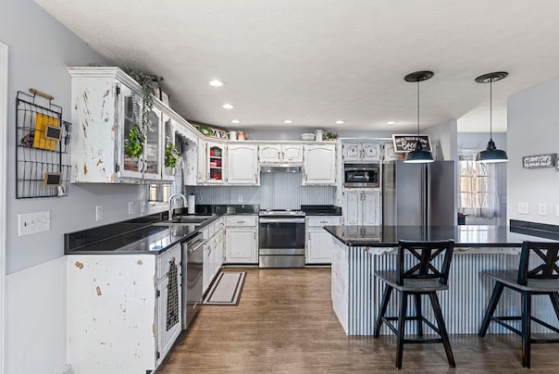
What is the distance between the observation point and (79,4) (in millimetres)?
1782

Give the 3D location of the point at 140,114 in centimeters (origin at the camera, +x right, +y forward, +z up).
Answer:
(-111, 246, 58)

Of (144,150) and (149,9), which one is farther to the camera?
(144,150)

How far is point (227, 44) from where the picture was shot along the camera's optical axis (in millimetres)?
2283

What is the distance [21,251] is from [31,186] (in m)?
0.36

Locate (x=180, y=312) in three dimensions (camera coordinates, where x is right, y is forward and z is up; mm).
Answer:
(-859, 2701, -1090)

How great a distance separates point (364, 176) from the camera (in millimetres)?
5228

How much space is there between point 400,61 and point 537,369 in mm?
2544

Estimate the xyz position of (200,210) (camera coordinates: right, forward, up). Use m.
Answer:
(-1.39, 5.45, -0.41)

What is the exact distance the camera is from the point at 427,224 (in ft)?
15.9

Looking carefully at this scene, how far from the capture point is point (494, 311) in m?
2.87

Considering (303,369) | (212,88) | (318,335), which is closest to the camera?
(303,369)

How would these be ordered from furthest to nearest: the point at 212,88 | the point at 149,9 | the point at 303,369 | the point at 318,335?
1. the point at 212,88
2. the point at 318,335
3. the point at 303,369
4. the point at 149,9

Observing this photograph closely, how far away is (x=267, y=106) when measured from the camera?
4.06m

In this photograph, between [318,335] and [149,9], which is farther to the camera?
[318,335]

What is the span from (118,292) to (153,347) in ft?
1.41

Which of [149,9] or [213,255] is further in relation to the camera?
[213,255]

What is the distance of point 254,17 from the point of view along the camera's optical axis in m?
1.91

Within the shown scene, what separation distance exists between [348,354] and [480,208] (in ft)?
16.7

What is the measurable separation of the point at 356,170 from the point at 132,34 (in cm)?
395

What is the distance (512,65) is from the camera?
8.83 feet

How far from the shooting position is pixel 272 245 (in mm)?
5083

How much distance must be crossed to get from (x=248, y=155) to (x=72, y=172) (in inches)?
131
